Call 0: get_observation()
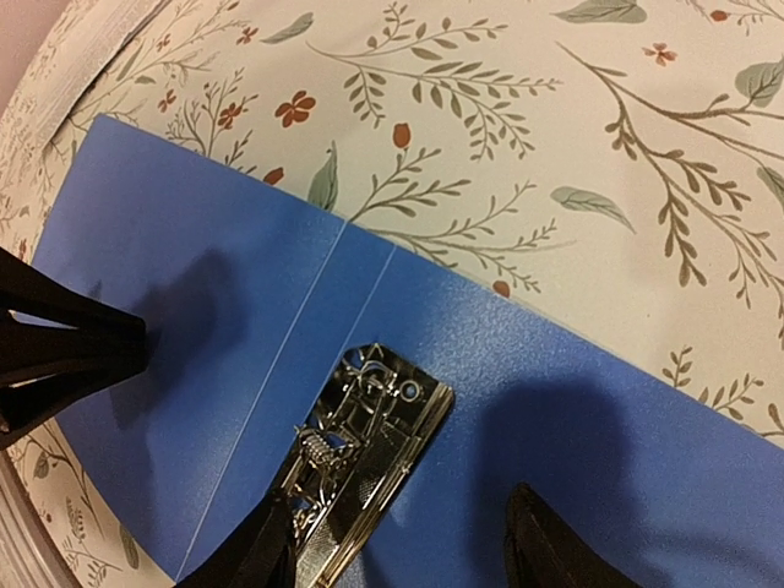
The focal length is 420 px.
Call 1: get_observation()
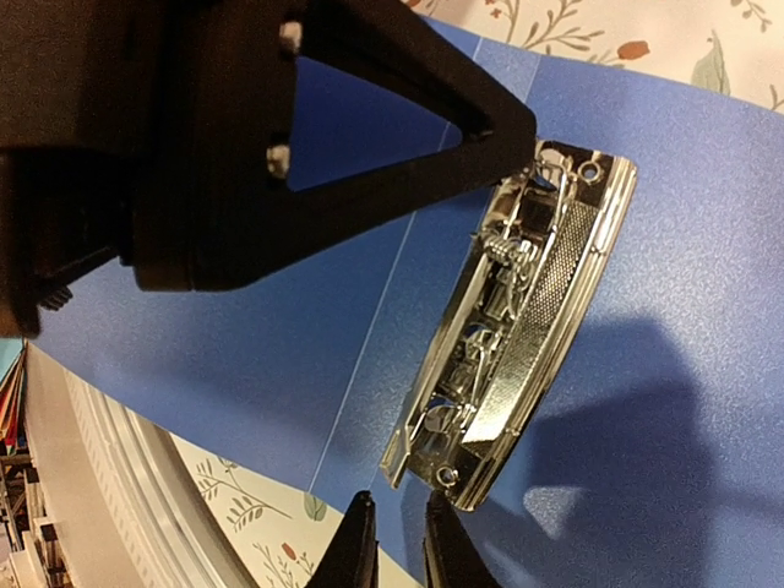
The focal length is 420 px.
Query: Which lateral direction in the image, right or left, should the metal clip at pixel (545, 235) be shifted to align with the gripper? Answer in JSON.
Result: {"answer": "left"}
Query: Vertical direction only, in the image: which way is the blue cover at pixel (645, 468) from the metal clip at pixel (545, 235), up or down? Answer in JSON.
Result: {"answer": "down"}
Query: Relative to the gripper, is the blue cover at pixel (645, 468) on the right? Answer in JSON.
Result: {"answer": true}
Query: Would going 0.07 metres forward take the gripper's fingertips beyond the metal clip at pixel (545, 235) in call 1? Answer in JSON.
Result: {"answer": true}
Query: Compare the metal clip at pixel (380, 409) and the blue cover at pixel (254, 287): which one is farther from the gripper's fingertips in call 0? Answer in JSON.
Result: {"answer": "blue cover"}
